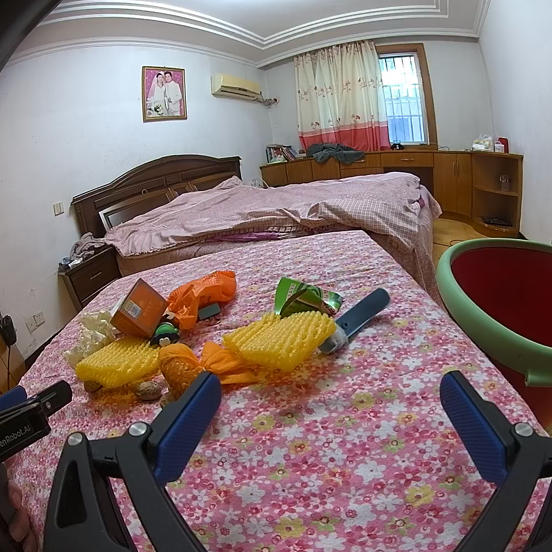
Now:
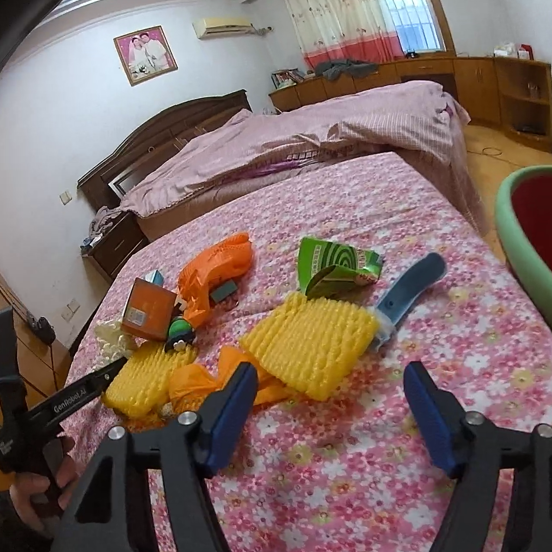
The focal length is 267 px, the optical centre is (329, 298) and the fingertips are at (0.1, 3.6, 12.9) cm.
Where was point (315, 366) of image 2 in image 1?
[286, 342]
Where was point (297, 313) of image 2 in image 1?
[272, 324]
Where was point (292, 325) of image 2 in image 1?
[268, 328]
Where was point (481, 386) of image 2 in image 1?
[415, 376]
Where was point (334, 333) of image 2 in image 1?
[302, 325]
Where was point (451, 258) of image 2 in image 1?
[396, 300]
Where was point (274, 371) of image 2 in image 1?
[252, 351]
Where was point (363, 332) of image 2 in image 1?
[324, 328]
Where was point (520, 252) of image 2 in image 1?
[452, 294]
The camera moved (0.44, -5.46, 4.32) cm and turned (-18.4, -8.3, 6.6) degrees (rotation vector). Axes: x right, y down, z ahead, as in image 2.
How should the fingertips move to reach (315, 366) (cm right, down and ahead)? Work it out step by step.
In image 1: (286, 342)
Lens distortion: small
Without the rotation = (286, 342) rotated by (18.4, 8.3, -6.6) degrees = (326, 258)
Disparity in y = 258 - 366 = -108 px
Pixels from centre = 258 - 298 = -40 px
Depth = (focal length · move down - pixels from centre · move ahead) / disparity = (267 · (-5.46) - (-40) · 4.32) / (-108) = (-1457.82 - (-172.8)) / (-108) = -1285.02 / (-108) = 11.9 cm
Right of the camera = (x - centre x) · depth / focal length = (315 - 329) · 11.9 / 267 = -0.6 cm
Down from the camera = (y - centre y) · depth / focal length = (366 - 298) · 11.9 / 267 = 3.0 cm
From the fingertips = (right, down, depth) - fingertips = (-0.6, 3.0, 11.9) - (0.1, 3.6, 12.9) = (-0.7, -0.6, -1.0) cm
Between the fingers? yes
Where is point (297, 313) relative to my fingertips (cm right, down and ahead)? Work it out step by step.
In image 1: (272, 324)
Lens distortion: small
Without the rotation = (272, 324) rotated by (18.4, 8.3, -6.6) degrees = (309, 242)
Disparity in y = 242 - 313 = -71 px
Pixels from centre = 242 - 298 = -56 px
Depth = (focal length · move down - pixels from centre · move ahead) / disparity = (267 · (-5.46) - (-56) · 4.32) / (-71) = (-1457.82 - (-241.92)) / (-71) = -1215.9 / (-71) = 17.1 cm
Right of the camera = (x - centre x) · depth / focal length = (297 - 329) · 17.1 / 267 = -2.0 cm
Down from the camera = (y - centre y) · depth / focal length = (313 - 298) · 17.1 / 267 = 1.0 cm
From the fingertips = (right, down, depth) - fingertips = (-2.0, 1.0, 17.1) - (0.1, 3.6, 12.9) = (-2.1, -2.6, 4.2) cm
Between the fingers? no
